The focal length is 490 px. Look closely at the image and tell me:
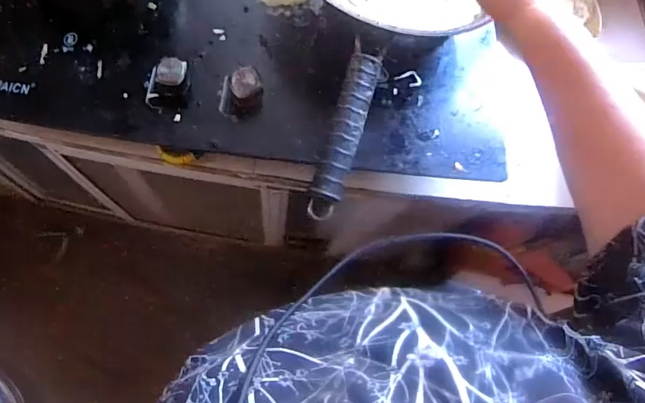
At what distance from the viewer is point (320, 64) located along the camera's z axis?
1.949 ft

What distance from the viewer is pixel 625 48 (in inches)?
29.83

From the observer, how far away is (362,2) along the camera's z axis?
1.679ft

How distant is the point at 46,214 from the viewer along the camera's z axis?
3.786ft

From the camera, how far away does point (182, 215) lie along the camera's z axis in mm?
1124

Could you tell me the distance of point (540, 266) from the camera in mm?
934

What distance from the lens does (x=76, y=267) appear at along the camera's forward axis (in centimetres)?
124.1
